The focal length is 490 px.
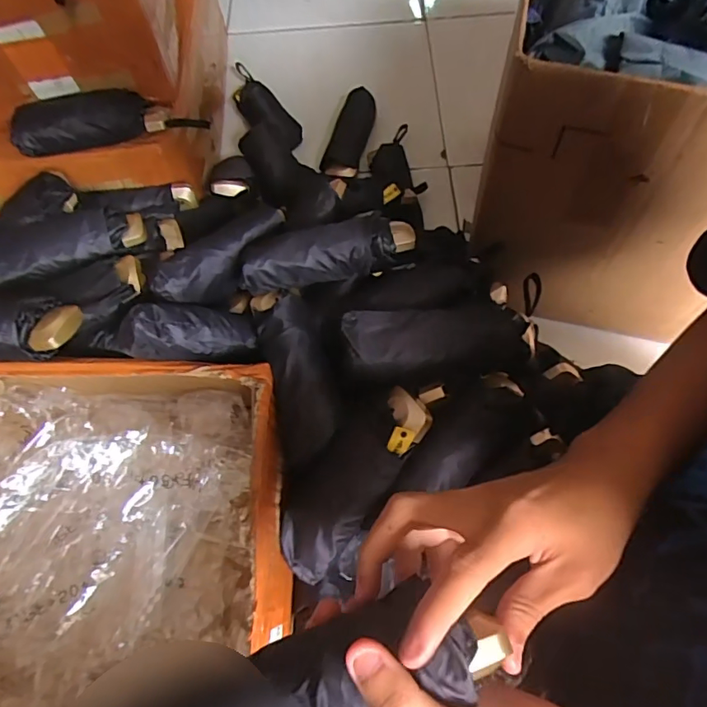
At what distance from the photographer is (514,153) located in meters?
0.46

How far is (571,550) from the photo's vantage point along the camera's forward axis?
0.23 m

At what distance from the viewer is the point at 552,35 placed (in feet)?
1.41

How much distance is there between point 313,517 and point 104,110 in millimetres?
499

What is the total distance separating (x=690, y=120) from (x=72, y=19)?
1.873ft

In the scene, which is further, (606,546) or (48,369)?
(48,369)

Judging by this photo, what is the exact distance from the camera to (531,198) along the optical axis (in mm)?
491

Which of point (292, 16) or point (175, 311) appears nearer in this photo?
point (175, 311)

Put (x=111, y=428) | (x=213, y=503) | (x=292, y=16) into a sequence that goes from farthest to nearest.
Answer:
(x=292, y=16) > (x=111, y=428) > (x=213, y=503)

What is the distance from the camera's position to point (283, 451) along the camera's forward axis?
45.0cm

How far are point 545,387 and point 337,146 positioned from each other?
21.85 inches

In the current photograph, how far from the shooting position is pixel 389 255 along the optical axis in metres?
0.48

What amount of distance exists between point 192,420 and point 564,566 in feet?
1.44

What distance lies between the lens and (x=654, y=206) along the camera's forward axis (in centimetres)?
45.2

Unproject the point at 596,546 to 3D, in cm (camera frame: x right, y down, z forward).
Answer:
(11.5, 9.2, 23.4)

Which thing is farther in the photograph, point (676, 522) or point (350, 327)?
point (350, 327)

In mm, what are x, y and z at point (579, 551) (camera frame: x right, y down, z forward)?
(107, 94, 233)

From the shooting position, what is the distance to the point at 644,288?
54.8 centimetres

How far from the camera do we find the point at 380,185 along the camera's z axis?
0.67 metres

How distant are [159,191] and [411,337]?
0.38 metres

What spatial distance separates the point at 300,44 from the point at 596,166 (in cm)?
74.5

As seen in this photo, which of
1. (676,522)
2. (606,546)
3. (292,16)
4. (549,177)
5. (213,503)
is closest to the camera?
(606,546)

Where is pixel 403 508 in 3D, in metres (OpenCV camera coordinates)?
(0.024, 0.076, 0.242)
